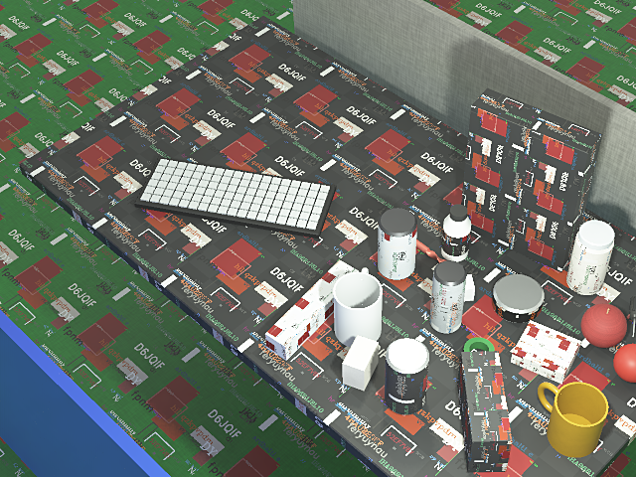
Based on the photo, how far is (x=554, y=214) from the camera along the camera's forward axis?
172.4 cm

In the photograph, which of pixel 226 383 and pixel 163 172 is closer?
pixel 163 172

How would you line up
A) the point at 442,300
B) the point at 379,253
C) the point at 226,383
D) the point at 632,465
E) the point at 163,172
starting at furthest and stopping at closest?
the point at 226,383, the point at 632,465, the point at 163,172, the point at 379,253, the point at 442,300

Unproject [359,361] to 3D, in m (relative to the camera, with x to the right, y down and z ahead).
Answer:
(0.065, 0.193, 1.627)

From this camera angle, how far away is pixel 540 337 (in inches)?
66.29

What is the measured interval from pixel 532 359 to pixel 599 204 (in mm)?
503

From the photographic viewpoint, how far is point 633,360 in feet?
5.303

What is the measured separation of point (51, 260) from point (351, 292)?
3.985 feet

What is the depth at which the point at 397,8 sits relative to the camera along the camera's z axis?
2146 millimetres

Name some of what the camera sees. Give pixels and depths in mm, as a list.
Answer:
- box (484, 411): 1521 mm
- mug (357, 297): 1736 mm

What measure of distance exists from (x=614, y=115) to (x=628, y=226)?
0.815 ft

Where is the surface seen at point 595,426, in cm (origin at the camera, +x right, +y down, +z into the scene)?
(40.5, 27.5, 150.7)

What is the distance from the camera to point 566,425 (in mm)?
1515

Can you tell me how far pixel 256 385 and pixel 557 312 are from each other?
0.880 metres

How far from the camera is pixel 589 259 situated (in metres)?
1.700

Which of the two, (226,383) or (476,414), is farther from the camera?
(226,383)

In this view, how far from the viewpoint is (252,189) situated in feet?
6.384

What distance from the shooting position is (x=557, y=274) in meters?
1.806
